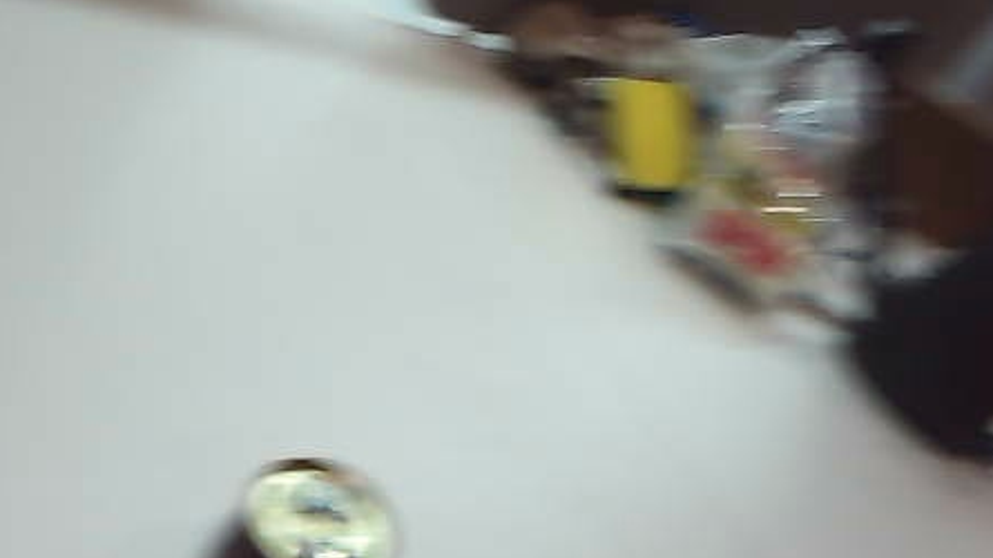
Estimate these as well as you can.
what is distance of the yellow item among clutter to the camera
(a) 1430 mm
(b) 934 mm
b
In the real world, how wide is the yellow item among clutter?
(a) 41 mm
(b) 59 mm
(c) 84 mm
c
